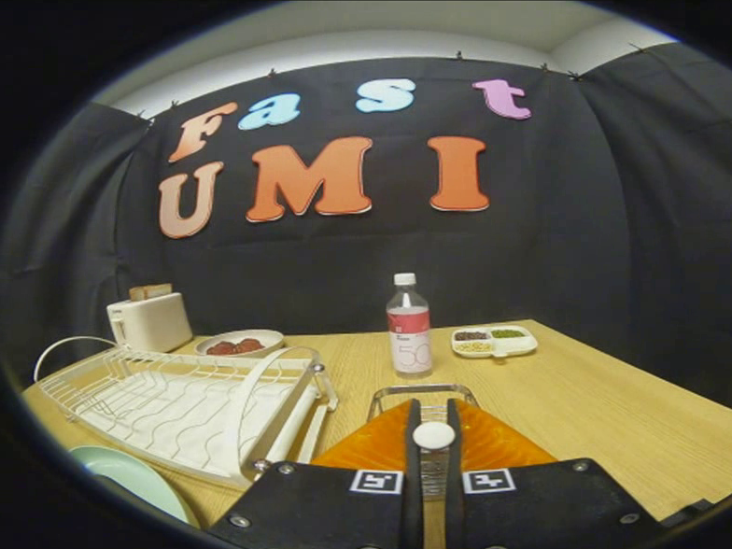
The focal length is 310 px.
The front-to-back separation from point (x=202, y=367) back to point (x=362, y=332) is 25.9 cm.
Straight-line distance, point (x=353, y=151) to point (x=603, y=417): 83.3 cm.
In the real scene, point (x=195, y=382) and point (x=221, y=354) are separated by 14.1 cm, point to point.
